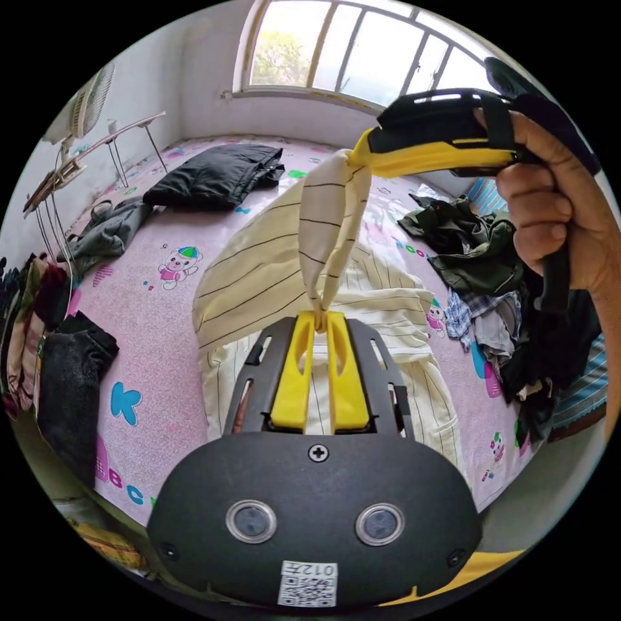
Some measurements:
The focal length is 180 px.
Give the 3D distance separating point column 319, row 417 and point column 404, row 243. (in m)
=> 0.597m
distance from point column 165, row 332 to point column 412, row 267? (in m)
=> 0.657m
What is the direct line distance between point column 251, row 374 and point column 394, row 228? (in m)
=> 0.709m
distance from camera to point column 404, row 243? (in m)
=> 0.562m
